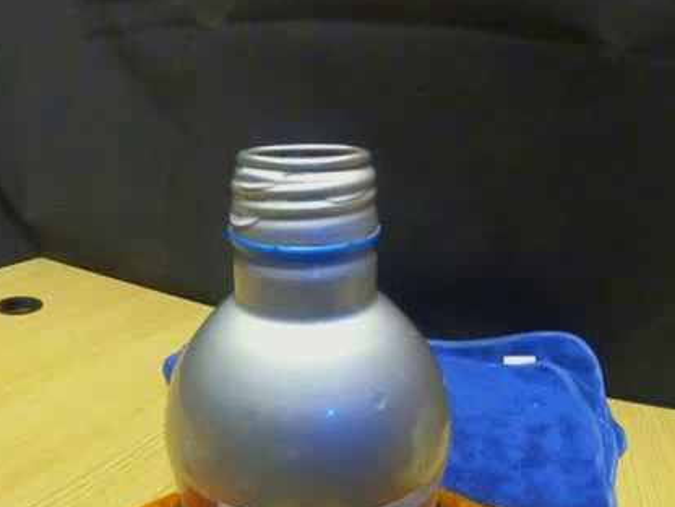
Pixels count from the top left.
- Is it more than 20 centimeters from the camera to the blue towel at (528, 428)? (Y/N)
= Y.
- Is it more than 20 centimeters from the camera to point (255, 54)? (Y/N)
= Y.
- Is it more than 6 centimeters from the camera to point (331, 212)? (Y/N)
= Y.
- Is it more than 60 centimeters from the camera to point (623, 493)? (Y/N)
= N.
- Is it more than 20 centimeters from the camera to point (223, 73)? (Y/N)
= Y.
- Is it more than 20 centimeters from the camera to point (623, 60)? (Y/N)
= Y.
